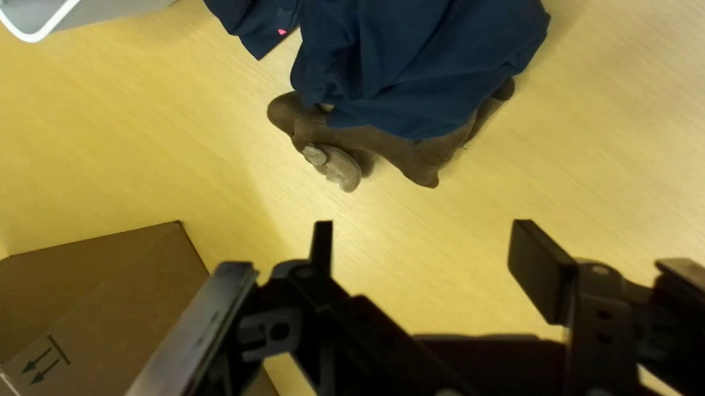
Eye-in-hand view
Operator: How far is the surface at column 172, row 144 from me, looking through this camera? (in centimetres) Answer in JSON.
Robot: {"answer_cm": 54.6}
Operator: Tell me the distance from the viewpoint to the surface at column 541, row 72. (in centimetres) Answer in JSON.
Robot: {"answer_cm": 37.1}
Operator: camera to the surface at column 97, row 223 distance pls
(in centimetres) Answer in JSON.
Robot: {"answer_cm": 66.5}
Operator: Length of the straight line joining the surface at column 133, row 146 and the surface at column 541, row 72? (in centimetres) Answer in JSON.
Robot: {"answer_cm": 50.1}
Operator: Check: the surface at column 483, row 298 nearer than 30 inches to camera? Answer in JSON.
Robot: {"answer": true}
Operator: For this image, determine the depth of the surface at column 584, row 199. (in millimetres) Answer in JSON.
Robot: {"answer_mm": 408}
